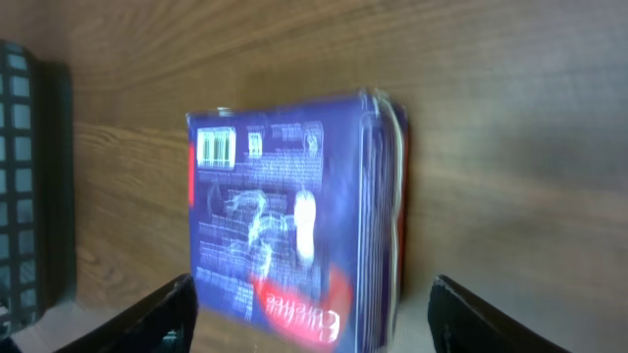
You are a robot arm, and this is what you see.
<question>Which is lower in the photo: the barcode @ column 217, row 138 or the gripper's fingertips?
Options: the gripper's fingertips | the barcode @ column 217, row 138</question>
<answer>the gripper's fingertips</answer>
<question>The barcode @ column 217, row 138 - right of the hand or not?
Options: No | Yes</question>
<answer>No</answer>
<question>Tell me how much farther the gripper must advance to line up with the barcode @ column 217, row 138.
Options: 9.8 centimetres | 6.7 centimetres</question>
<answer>9.8 centimetres</answer>
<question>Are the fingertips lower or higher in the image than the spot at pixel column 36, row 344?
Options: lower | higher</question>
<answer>higher</answer>
